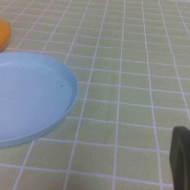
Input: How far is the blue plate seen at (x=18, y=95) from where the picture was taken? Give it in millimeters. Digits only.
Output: 314
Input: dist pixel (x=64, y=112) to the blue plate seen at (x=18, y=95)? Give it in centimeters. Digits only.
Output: 7
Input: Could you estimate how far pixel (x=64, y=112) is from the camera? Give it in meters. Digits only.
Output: 0.29
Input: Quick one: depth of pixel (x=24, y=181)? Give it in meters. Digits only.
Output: 0.23
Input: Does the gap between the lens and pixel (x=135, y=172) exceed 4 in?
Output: Yes
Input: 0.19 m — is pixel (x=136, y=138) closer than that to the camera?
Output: No
